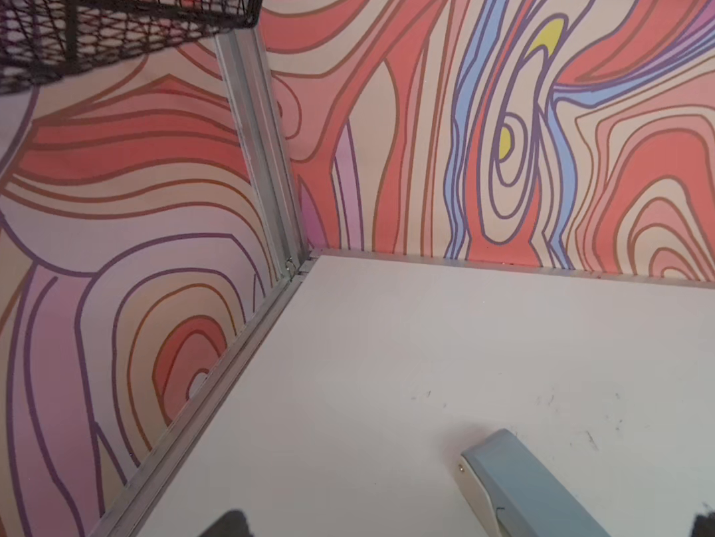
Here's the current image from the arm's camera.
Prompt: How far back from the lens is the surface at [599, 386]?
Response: 35.1 cm.

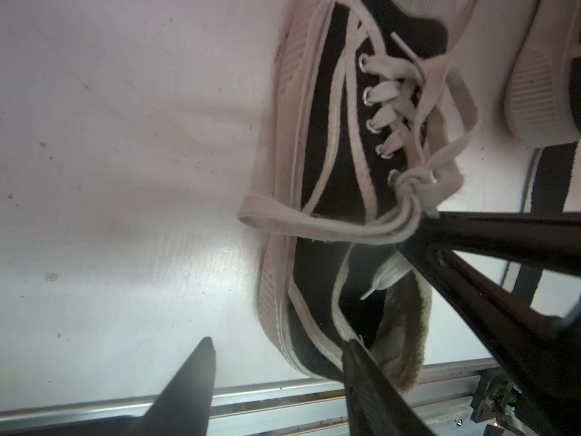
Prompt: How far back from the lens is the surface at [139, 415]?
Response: 15.3 cm.

